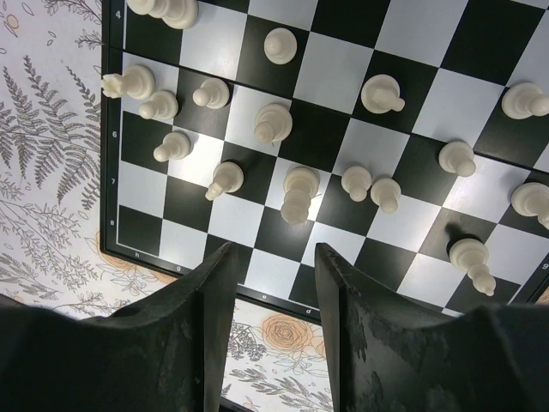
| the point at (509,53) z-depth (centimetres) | 14.8 |
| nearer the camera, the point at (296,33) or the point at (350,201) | point at (296,33) |
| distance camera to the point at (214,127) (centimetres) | 18.8 |
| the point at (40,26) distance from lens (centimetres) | 19.9 |
